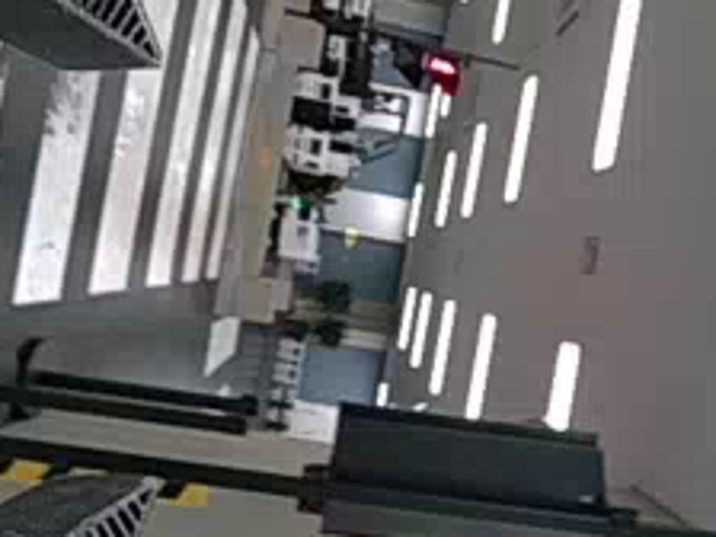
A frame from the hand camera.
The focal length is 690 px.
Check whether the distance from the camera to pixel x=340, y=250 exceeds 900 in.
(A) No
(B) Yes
(A)
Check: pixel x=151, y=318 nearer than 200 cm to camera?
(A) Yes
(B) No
(B)
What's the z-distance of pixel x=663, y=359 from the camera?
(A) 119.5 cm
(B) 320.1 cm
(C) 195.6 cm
(B)
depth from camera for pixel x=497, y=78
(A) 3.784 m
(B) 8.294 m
(B)
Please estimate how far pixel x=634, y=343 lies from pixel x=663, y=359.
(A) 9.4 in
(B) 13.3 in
(B)
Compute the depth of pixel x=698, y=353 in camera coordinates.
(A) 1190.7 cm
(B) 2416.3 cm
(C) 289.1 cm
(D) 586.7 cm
(C)
